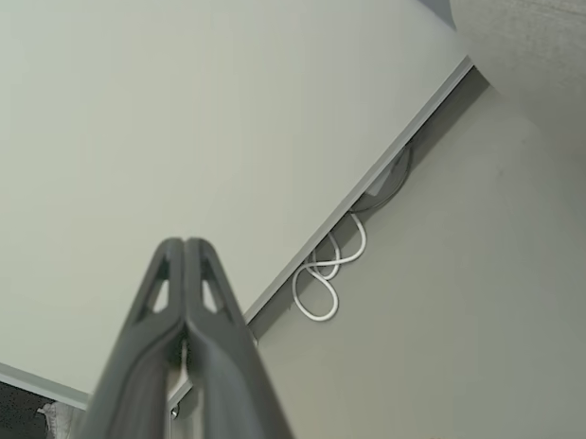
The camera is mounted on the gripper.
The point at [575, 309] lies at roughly 0.560 m from the camera.
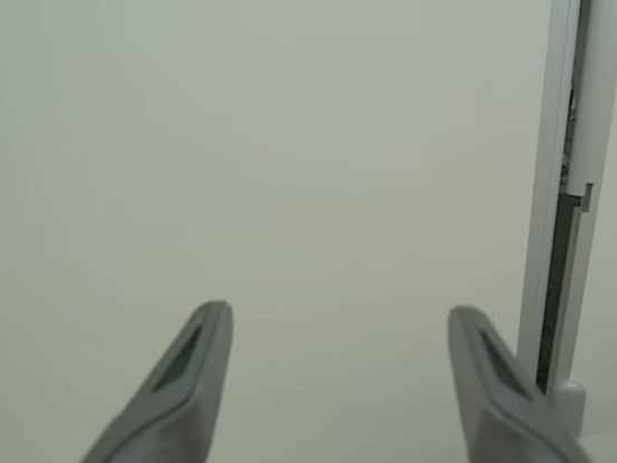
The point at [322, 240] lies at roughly 0.673 m from the camera.
